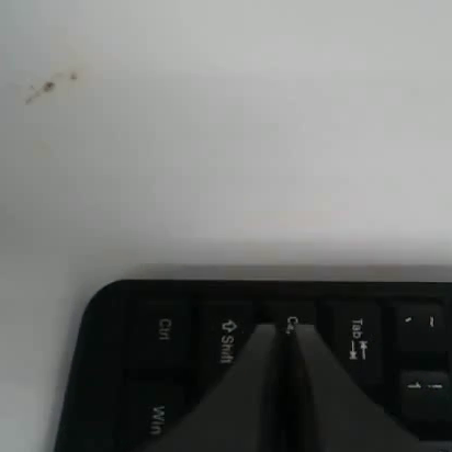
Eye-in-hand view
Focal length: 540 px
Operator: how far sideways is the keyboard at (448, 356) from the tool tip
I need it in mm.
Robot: Right: 49mm
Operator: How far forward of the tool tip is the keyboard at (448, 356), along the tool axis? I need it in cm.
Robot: 3.8cm
